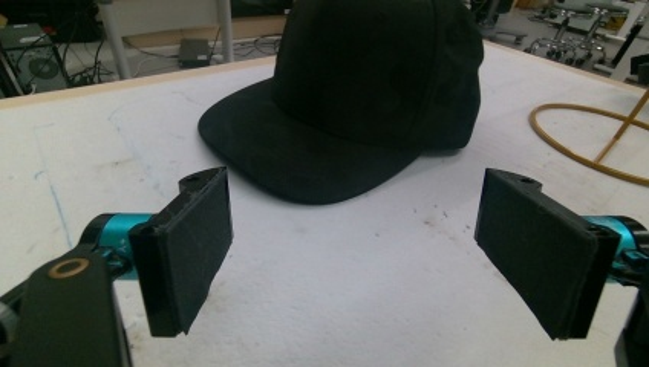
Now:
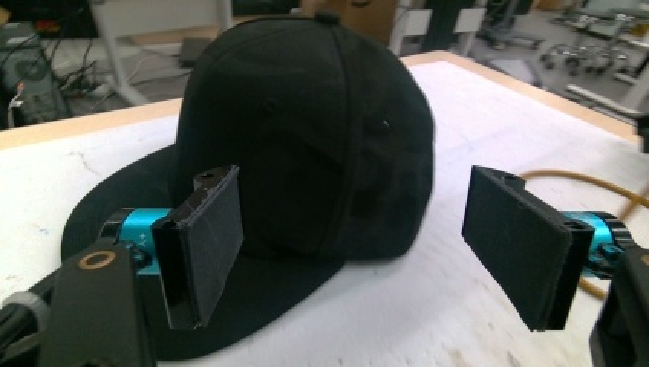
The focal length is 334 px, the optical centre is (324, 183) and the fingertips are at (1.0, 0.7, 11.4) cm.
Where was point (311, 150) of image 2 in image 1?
[409, 51]
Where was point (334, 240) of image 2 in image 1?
[421, 123]
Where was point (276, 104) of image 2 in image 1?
[385, 14]
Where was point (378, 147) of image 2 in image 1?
[452, 53]
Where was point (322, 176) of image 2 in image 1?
[416, 71]
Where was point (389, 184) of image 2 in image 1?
[459, 82]
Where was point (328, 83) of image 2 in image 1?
[420, 1]
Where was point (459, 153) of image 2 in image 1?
[484, 94]
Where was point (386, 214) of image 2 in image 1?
[456, 107]
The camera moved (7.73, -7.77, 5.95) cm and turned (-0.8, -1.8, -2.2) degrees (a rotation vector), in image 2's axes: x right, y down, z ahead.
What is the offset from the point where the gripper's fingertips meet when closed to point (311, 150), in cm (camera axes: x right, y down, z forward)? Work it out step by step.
Same point in image 1: (409, 51)
Lens distortion: small
Corrected for the turn = (409, 51) rotated by (0.8, 1.8, 2.2) degrees = (426, 48)
Parallax in x = 426 − 311 = 115 px
Pixels from centre = 426 − 324 = 102 px
Depth = (focal length × move right − pixels from centre × move ahead) ÷ parallax = (334 × 7.73 − 102 × 5.95) ÷ 115 = (2581.82 − 606.9) ÷ 115 = 1974.92 ÷ 115 = 17.2 cm
Right of the camera = (x − centre x) × depth ÷ focal length = (311 − 324) × 17.2 ÷ 334 = -0.7 cm
Down from the camera = (y − centre y) × depth ÷ focal length = (150 − 183) × 17.2 ÷ 334 = -1.7 cm
Offset = (right, down, depth) − fingertips = (-0.7, -1.7, 17.2) − (1.0, 0.7, 11.4) = (-1.7, -2.4, 5.8) cm
Is that point where the fingertips would close? no
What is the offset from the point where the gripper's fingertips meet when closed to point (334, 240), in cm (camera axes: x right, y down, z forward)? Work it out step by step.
Same point in image 1: (421, 123)
Lens distortion: small
Corrected for the turn = (421, 123) rotated by (0.8, 1.8, 2.2) degrees = (435, 122)
Parallax in y = 122 − 240 = -118 px
Pixels from centre = 122 − 183 = -61 px
Depth = (focal length × move down − pixels from centre × move ahead) ÷ parallax = (334 × (-7.77) − (-61) × 5.95) ÷ (-118) = (-2595.18 − (-362.95)) ÷ (-118) = -2232.23 ÷ (-118) = 18.9 cm
Right of the camera = (x − centre x) × depth ÷ focal length = (334 − 324) × 18.9 ÷ 334 = 0.6 cm
Down from the camera = (y − centre y) × depth ÷ focal length = (240 − 183) × 18.9 ÷ 334 = 3.2 cm
Offset = (right, down, depth) − fingertips = (0.6, 3.2, 18.9) − (1.0, 0.7, 11.4) = (-0.4, 2.5, 7.5) cm
Is that point where the fingertips would close? no
